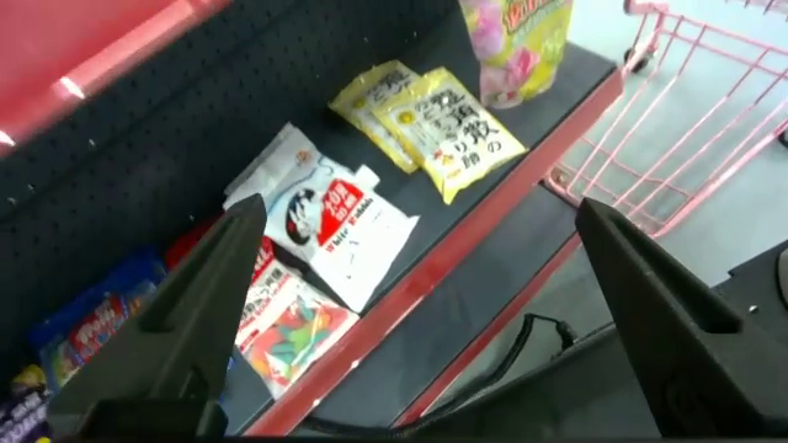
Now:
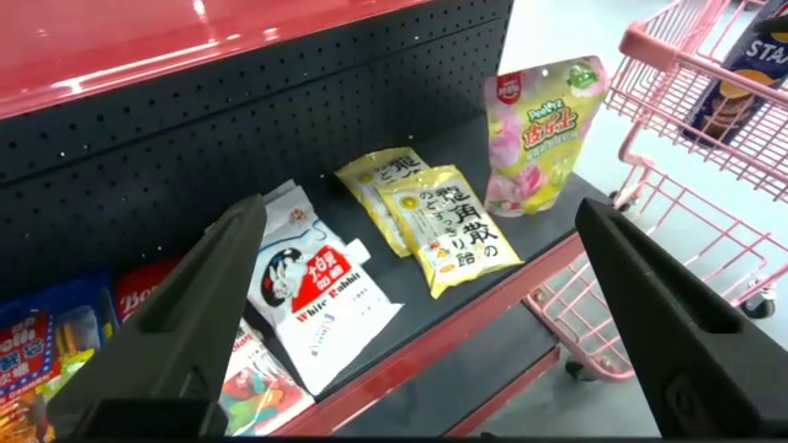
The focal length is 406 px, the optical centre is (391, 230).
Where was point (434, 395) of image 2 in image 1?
[474, 291]
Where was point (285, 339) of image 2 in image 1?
[319, 270]
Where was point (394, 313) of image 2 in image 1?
[413, 225]
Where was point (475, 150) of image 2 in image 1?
[459, 47]
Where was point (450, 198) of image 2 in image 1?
[445, 103]
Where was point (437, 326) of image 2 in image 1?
[456, 229]
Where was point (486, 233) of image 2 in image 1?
[487, 129]
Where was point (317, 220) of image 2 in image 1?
[321, 157]
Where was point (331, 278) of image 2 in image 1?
[347, 208]
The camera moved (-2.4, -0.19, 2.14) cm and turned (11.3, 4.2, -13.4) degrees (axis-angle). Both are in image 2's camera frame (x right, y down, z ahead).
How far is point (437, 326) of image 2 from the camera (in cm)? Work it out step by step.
Match in image 1: (456, 229)
Lens distortion: small
With the camera's turn undone = (456, 229) rotated by (-11.3, -4.2, 13.4) degrees = (416, 321)
Parallax in x = 416 - 437 = -21 px
Pixels from centre = 416 - 391 = 25 px
Depth = (focal length * move right - pixels from centre * move ahead) / parallax = (406 * (-2.4) - 25 * 2.14) / (-21) = (-974.4 - 53.5) / (-21) = -1027.9 / (-21) = 48.9 cm
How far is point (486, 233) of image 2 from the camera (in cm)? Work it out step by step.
Match in image 1: (487, 129)
Lens distortion: small
With the camera's turn undone = (487, 129) rotated by (-11.3, -4.2, 13.4) degrees = (465, 232)
Parallax in x = 465 - 486 = -21 px
Pixels from centre = 465 - 391 = 74 px
Depth = (focal length * move right - pixels from centre * move ahead) / parallax = (406 * (-2.4) - 74 * 2.14) / (-21) = (-974.4 - 158.36) / (-21) = -1132.76 / (-21) = 53.9 cm
